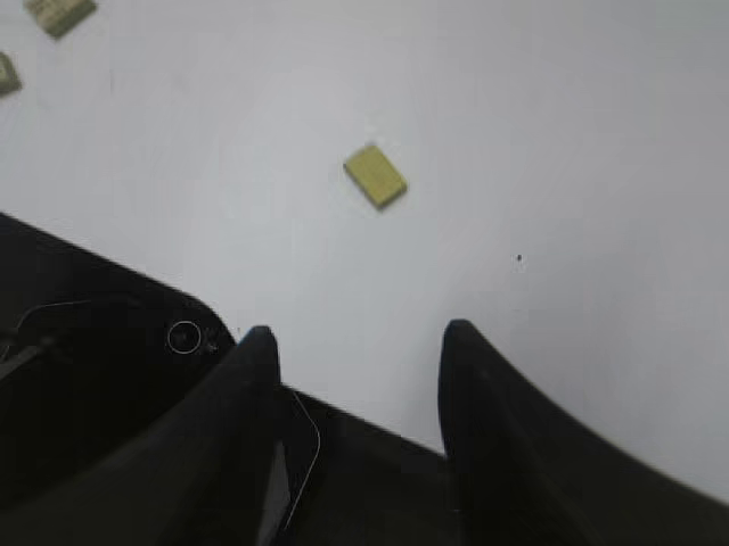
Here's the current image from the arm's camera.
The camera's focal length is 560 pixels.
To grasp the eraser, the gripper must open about 2.2 cm.
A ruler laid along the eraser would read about 3.4 cm.
